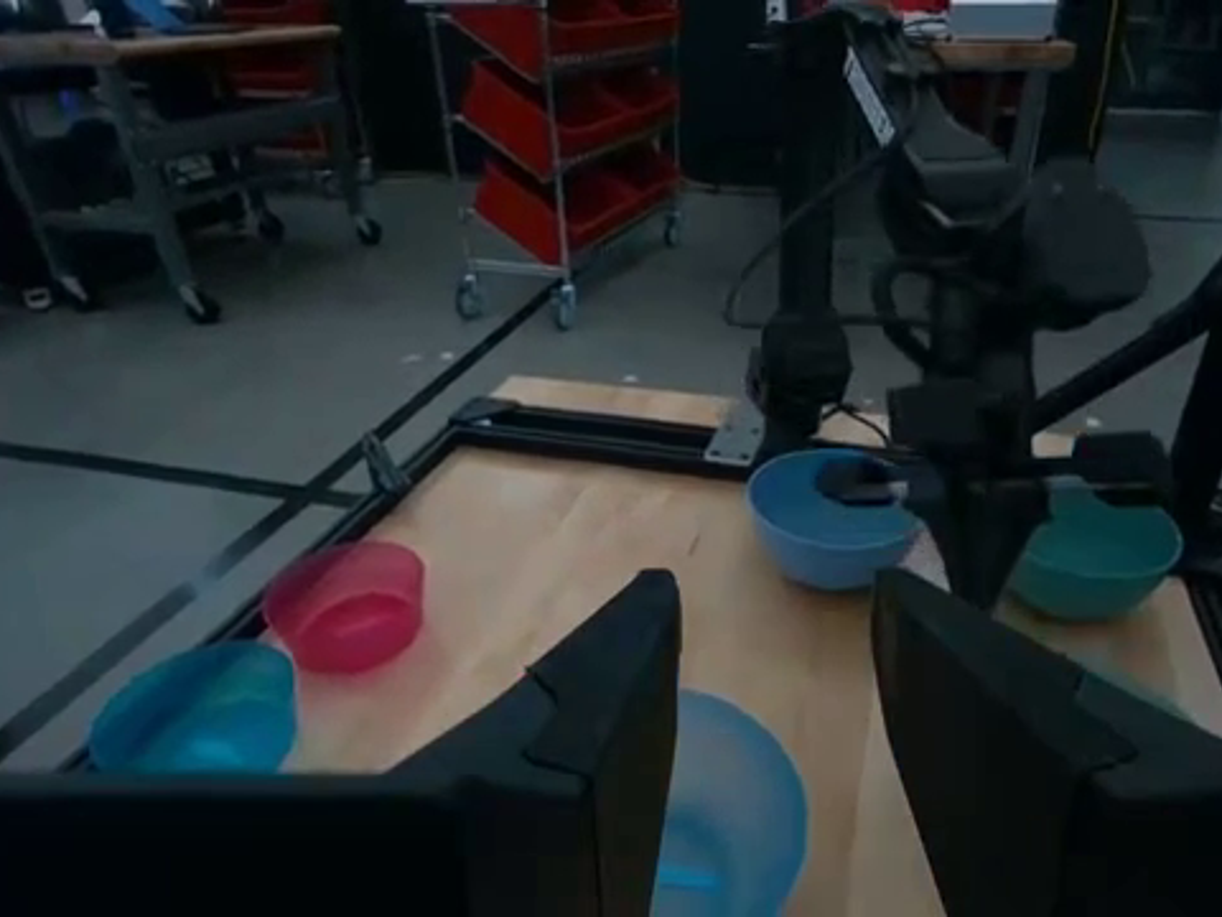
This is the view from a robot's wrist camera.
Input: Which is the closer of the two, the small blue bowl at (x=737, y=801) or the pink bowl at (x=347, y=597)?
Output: the small blue bowl
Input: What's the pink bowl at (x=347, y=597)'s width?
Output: 113 millimeters
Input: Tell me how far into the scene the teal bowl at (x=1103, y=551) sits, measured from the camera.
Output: 691 millimeters
